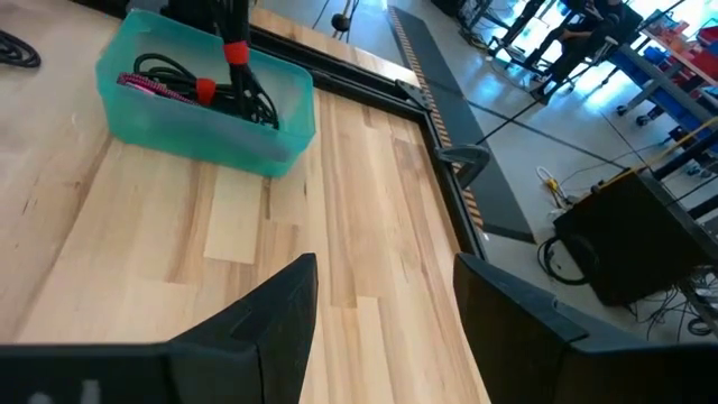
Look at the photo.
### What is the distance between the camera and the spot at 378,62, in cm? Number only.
68.9

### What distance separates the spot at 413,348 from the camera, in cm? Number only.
33.5

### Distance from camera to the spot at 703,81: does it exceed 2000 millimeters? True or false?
true

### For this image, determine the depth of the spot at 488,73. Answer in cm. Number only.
397.6

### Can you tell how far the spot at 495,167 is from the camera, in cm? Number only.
264.8

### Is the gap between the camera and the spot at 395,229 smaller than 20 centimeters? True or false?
false

